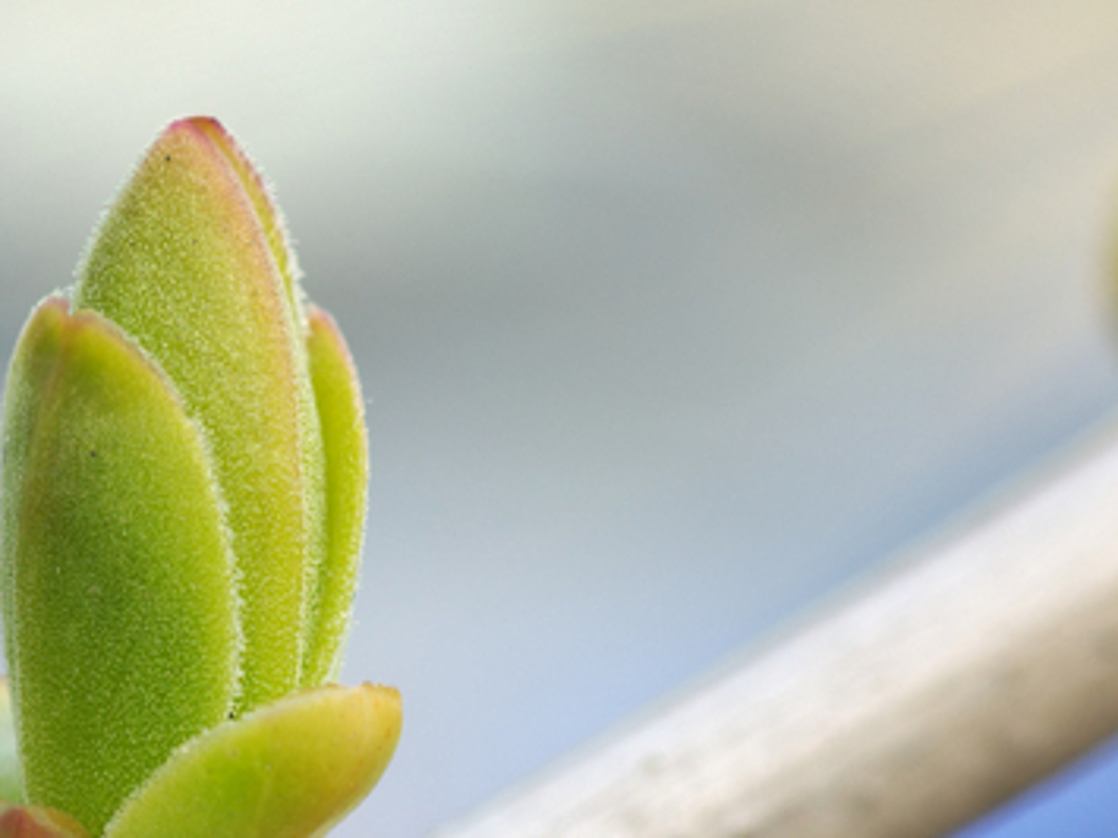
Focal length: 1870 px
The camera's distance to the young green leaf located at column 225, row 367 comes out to 3.4cm.
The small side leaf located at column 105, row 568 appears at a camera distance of 3.4cm.
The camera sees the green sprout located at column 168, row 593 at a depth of 3.4cm.
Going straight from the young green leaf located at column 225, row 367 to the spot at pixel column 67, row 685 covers 0.7cm.
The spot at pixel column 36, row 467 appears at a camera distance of 3.3cm.
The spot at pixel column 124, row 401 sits 3.3cm from the camera.
